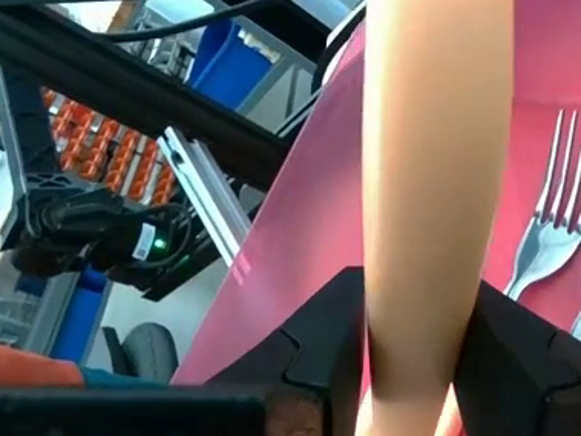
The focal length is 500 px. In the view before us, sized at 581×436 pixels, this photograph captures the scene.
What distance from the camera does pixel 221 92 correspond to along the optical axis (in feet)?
6.673

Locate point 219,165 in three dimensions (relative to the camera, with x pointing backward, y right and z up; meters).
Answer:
(-0.341, -0.046, 0.036)

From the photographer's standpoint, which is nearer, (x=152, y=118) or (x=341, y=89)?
(x=341, y=89)

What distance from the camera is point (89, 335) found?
2.403 metres

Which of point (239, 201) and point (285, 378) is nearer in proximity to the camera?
point (285, 378)

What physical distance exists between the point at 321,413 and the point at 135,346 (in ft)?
4.615

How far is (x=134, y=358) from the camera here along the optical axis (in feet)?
4.400

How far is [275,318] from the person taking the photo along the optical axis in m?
0.277

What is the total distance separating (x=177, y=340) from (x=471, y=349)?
5.111 feet

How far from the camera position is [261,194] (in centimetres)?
36.1

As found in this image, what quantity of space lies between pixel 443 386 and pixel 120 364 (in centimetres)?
138.2

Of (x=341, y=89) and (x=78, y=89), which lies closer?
(x=341, y=89)

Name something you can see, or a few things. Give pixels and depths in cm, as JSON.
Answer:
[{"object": "orange-handled fork", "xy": [439, 155], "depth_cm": 6.6}]

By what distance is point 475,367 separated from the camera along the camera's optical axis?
0.080 meters

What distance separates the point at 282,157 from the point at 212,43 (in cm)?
202.2

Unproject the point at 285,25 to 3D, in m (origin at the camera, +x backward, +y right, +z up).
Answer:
(-1.134, -0.008, 0.443)

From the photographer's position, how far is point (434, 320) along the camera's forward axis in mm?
80

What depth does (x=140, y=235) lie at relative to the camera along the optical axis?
52.4cm
